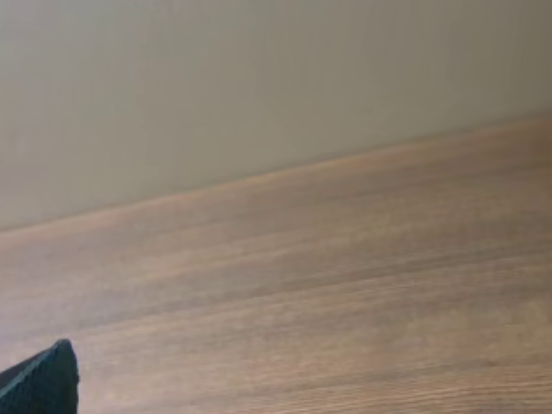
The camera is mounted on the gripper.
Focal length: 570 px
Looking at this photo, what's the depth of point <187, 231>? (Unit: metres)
0.600 metres.
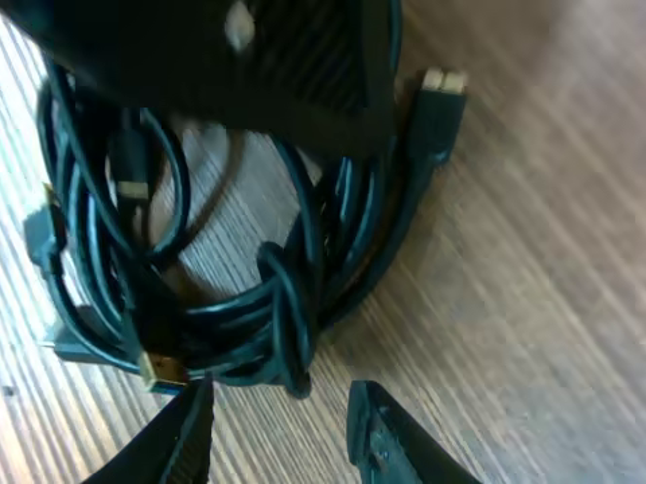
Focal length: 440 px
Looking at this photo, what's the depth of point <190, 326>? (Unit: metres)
0.142 metres.
